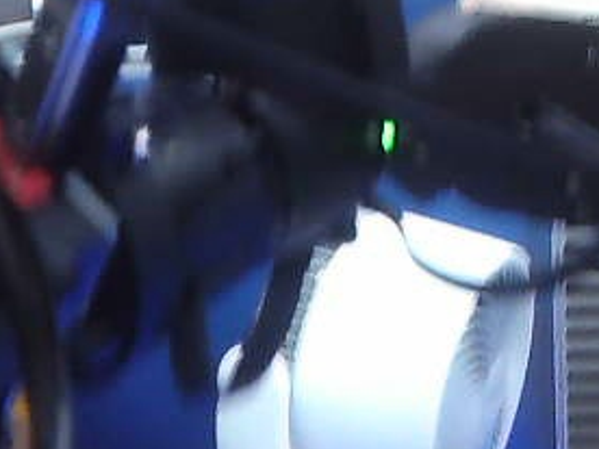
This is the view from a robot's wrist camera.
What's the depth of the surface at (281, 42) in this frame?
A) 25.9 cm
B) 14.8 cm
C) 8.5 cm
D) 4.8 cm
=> A
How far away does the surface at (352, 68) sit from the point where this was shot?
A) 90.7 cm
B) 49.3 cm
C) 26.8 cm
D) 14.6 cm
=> C
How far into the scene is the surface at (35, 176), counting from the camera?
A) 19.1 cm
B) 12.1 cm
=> A
